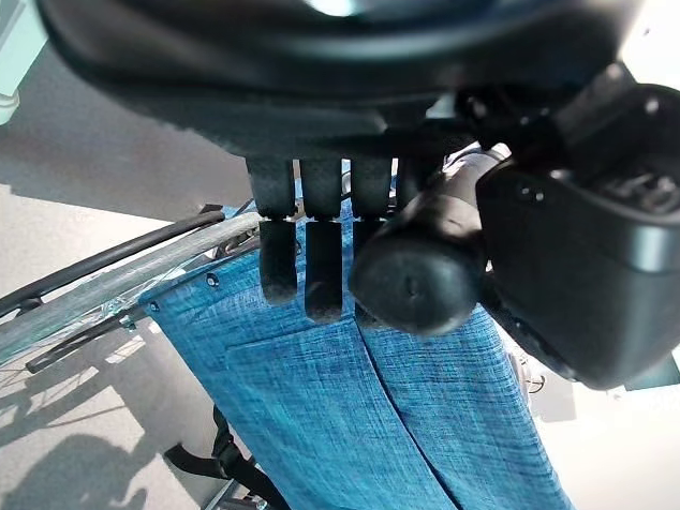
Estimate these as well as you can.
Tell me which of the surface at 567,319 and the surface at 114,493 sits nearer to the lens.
The surface at 567,319
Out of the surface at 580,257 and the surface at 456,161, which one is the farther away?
The surface at 456,161
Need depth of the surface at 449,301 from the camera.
About 6.8 cm
